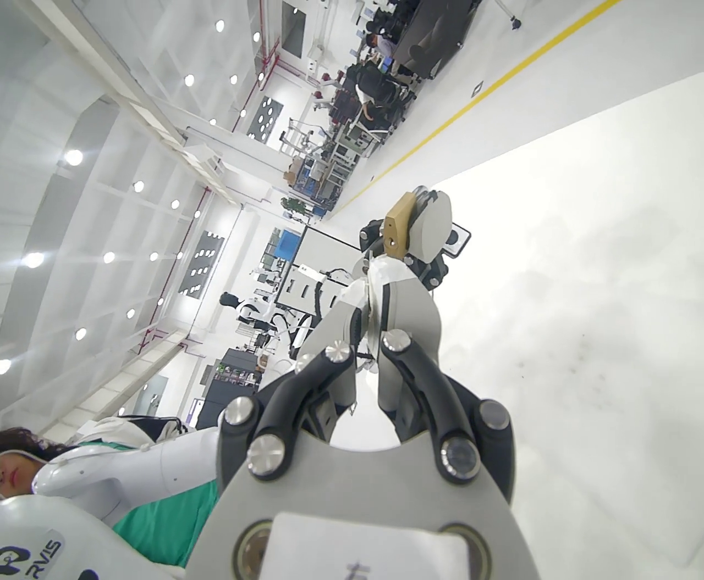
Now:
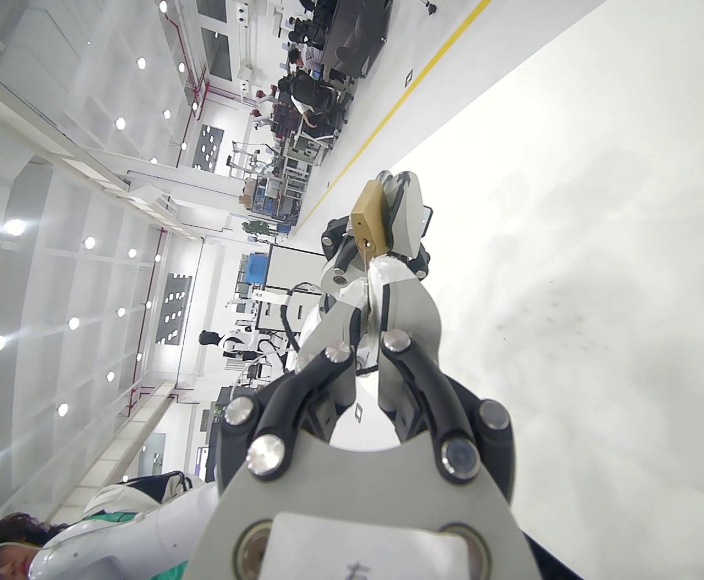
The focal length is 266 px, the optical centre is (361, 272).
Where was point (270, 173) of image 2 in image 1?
[319, 156]
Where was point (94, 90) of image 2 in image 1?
[171, 43]
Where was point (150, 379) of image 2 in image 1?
[166, 325]
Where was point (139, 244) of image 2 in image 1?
[183, 198]
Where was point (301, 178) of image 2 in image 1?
[346, 166]
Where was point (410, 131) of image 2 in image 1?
[466, 143]
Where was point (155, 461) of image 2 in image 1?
[152, 401]
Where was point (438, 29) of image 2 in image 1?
[518, 46]
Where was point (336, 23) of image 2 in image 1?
[415, 21]
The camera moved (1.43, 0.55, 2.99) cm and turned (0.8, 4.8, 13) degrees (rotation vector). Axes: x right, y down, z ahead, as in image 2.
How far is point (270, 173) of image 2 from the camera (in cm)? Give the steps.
Match in image 1: (319, 156)
Lens distortion: small
Without the rotation = (319, 156) rotated by (-0.8, -4.8, -13) degrees = (271, 173)
Disparity in x = 271 - 270 = 1 px, too small to triangulate
Depth ≈ 570.4 cm
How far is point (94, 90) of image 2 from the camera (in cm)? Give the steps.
Match in image 1: (171, 43)
Lens distortion: too large to triangulate
Depth ≈ 312.3 cm
